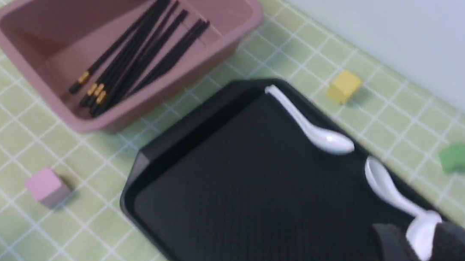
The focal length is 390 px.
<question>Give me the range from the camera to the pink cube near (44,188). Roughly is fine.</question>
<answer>48 cm</answer>
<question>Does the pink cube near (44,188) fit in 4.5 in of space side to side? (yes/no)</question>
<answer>yes</answer>
